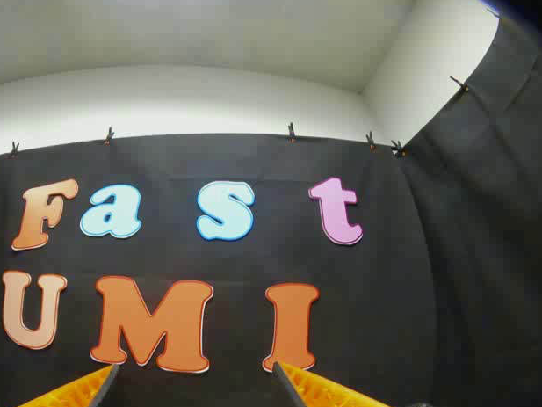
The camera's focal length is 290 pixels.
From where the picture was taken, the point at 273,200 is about 1.007 m away.
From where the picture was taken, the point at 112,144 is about 1.114 m away.
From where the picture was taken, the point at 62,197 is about 0.925 m away.
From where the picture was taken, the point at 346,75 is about 2.302 m away.
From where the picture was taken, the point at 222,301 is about 0.769 m away.
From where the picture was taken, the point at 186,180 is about 1.019 m away.
